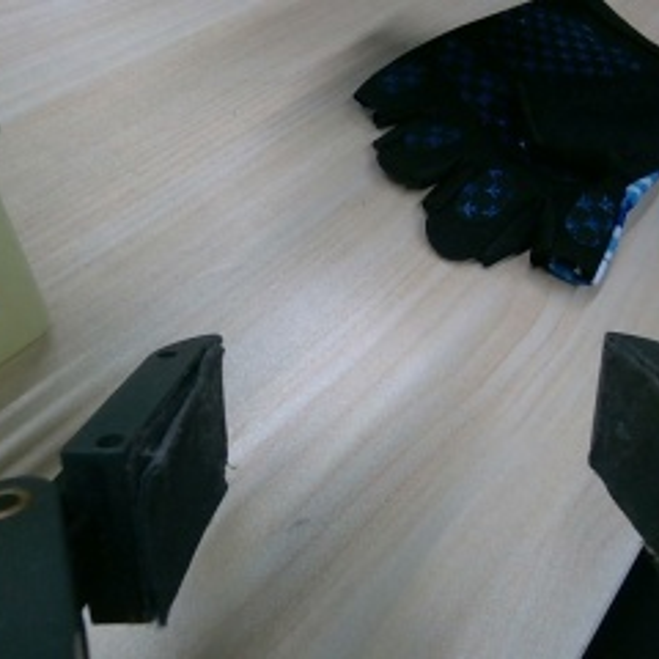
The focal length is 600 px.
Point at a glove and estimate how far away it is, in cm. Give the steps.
Pixel: (542, 108)
Edge pixels: (408, 52), (635, 202)
Size in pixels = sqrt((635 - 408)^2 + (202 - 52)^2) = 272 px
Real size ≈ 8.4 cm
Distance = focal length * real size / size in pixels = 600 * 8.4 / 272 = 18.5 cm
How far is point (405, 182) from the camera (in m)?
0.17
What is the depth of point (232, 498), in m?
0.12
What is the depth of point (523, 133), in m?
0.18
